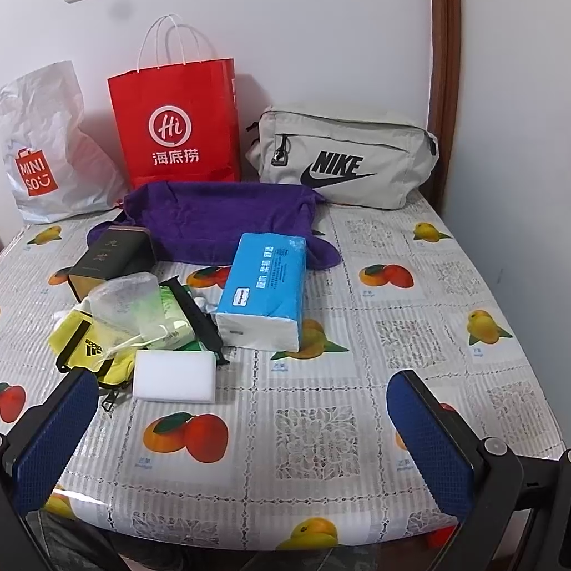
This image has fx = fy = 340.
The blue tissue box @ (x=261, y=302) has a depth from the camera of 36 centimetres.
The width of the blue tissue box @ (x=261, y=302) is 9 centimetres.
